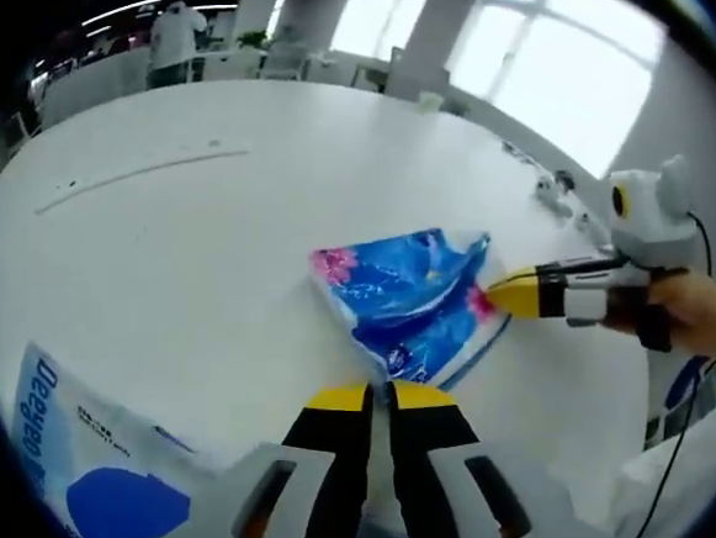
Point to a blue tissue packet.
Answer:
(408,296)

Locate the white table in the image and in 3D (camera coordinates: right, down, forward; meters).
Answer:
(196, 252), at (-0.107, -0.011, 0.149)

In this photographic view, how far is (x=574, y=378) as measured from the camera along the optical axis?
0.531ft

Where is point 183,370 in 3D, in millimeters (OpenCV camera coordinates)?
(-86, 49, 100)

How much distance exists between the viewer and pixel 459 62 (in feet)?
5.798

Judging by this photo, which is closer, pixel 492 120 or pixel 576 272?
pixel 576 272

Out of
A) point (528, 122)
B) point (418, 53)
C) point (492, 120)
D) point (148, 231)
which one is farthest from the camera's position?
point (418, 53)

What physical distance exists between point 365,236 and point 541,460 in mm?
218

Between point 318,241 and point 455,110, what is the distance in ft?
8.365

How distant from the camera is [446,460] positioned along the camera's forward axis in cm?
5.5

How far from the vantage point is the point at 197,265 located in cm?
14.3

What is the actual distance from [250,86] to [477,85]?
217.5cm

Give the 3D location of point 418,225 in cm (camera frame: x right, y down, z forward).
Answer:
(5.7, -4.2, 24.2)

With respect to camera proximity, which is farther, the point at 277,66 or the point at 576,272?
the point at 277,66

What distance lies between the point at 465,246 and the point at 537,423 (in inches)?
6.98

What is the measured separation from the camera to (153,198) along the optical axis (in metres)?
0.169

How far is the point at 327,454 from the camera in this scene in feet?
0.200

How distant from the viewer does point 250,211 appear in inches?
7.50

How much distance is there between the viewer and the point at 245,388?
10.7 cm
